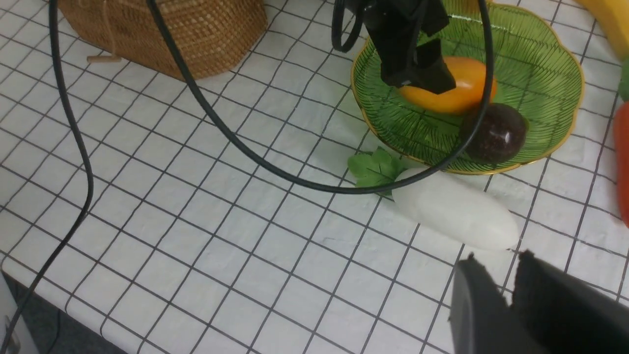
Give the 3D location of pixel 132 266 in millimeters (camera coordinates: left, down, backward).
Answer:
(201, 85, -471)

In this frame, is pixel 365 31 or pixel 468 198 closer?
pixel 468 198

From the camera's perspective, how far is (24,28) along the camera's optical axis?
0.647 metres

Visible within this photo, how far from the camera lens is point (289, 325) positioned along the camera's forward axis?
0.432m

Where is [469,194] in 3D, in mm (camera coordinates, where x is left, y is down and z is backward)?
(-139, 9, -428)

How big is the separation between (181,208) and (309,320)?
190mm

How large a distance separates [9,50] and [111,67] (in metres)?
0.167

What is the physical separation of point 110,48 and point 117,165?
0.181 meters

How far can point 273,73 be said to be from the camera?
57.1 centimetres

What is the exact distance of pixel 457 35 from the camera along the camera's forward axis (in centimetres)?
56.6

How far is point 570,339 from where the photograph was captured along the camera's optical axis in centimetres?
9.5

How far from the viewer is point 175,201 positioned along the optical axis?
1.645 ft

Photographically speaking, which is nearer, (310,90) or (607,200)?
(607,200)

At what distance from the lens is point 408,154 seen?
1.595ft

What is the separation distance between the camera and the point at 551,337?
0.101 m

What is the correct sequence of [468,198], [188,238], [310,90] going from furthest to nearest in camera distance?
[310,90] > [188,238] > [468,198]

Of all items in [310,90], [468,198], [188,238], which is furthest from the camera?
[310,90]

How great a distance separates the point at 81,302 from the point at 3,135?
10.29 inches

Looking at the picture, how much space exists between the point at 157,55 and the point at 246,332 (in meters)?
0.349

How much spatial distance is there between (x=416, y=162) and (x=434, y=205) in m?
0.074

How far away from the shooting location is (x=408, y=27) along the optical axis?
354mm

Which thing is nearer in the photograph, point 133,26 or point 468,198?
point 468,198

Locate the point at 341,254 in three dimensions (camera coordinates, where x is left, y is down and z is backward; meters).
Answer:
(-0.018, 0.072, -0.459)
